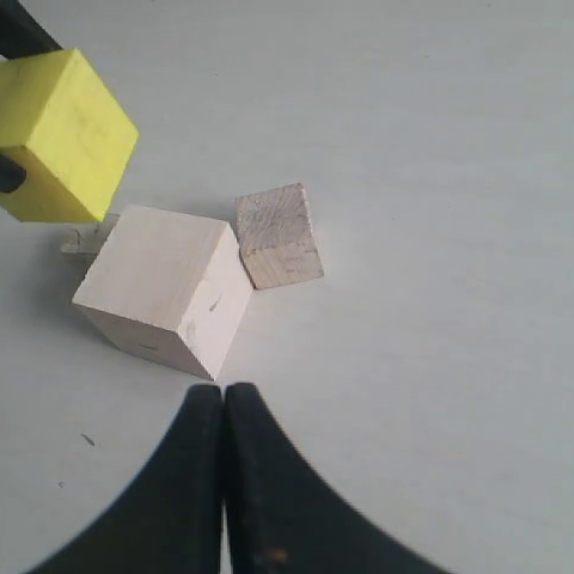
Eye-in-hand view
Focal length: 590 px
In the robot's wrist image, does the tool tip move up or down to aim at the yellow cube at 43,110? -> up
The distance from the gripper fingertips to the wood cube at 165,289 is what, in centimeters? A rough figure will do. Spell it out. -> twenty-four centimetres
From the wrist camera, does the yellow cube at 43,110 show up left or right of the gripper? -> left
